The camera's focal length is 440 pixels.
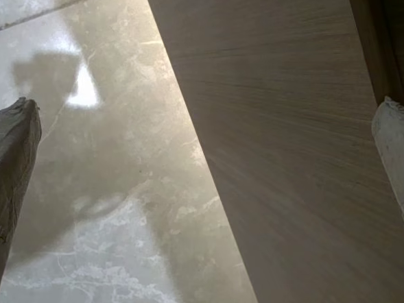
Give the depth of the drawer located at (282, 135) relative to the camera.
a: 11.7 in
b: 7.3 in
b

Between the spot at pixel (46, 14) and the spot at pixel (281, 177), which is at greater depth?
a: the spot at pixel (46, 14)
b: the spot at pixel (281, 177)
a

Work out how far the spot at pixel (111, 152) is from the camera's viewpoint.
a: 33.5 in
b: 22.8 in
b

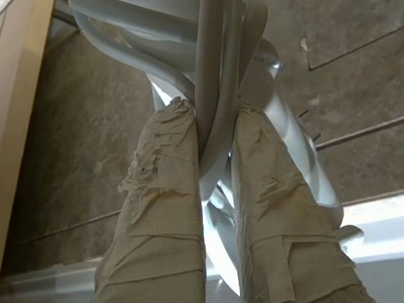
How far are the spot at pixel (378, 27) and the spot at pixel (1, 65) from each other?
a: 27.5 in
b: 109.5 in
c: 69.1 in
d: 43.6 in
a

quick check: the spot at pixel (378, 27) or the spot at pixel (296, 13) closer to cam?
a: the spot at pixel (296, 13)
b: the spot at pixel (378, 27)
b

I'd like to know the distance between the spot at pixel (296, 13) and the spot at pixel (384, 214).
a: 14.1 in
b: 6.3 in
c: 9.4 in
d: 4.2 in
c

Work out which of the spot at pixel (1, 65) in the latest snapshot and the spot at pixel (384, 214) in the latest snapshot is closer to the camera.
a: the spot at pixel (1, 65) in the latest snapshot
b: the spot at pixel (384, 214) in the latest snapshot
b

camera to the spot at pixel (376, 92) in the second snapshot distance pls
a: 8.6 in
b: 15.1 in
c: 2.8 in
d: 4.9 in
b

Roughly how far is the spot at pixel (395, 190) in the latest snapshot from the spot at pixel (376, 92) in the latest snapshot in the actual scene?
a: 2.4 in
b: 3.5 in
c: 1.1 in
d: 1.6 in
b

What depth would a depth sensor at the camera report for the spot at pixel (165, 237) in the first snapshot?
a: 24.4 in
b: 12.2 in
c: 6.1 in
a

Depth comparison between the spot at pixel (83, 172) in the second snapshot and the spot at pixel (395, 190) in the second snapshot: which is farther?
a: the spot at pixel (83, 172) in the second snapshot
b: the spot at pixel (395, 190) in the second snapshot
a

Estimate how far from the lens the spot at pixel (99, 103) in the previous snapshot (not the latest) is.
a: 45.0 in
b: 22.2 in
b

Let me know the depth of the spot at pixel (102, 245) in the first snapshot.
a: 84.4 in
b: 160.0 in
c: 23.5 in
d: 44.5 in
c

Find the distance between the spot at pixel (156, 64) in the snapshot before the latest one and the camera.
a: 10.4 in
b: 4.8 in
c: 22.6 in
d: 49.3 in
c

